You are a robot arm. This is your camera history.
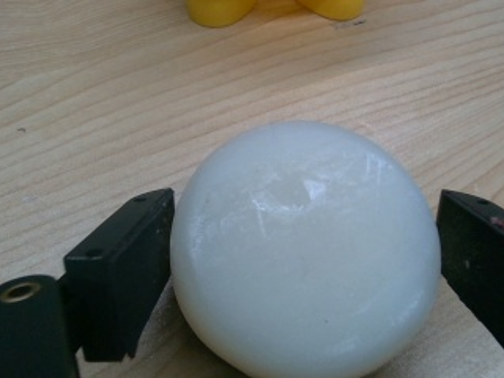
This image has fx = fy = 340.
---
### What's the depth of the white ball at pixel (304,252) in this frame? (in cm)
Around 7.3 centimeters.

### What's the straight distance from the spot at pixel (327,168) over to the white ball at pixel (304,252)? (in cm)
2.0 centimeters or so.

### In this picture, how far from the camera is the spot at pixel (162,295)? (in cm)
Looks like 9.8 centimeters.

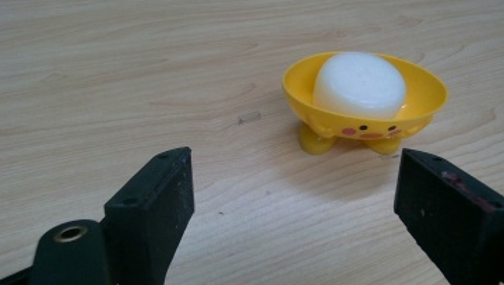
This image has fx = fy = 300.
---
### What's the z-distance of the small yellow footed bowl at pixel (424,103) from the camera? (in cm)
Depth: 23.5 centimeters.

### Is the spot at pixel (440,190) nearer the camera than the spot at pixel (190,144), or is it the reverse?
Going with the spot at pixel (440,190).

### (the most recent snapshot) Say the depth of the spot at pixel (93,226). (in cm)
I'd estimate 6.6 centimeters.

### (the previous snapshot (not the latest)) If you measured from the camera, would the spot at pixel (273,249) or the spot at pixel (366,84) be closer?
It looks like the spot at pixel (273,249) is nearer.

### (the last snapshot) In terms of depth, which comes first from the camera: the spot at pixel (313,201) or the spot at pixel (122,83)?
The spot at pixel (313,201) is closer to the camera.

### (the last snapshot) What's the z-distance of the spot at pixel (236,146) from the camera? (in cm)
Its depth is about 25.2 centimeters.

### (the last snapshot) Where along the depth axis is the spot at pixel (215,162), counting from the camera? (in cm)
It's 24.1 centimeters away.

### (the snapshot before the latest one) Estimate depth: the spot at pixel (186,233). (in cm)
7.8 centimeters or so.

